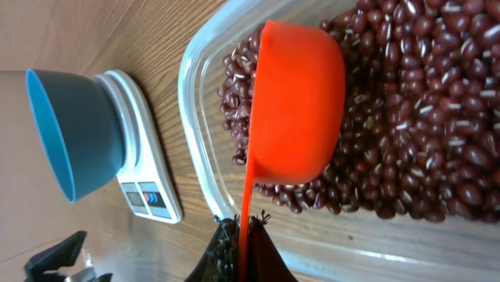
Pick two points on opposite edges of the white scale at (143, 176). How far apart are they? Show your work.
Actual size ≈ 21.5 cm
Edges: (111, 71), (157, 220)
Apparent size = √((157 − 111)² + (220 − 71)²) = 156 px
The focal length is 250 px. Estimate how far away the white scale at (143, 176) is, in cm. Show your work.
Depth = focal length × actual size ÷ apparent size = 250 × 21.5 ÷ 156 = 34.5 cm
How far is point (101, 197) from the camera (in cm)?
62.7
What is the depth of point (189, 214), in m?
0.32
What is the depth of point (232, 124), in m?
0.15
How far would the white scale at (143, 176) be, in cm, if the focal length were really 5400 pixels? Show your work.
Depth = focal length × actual size ÷ apparent size = 5400 × 21.5 ÷ 156 = 744.2 cm
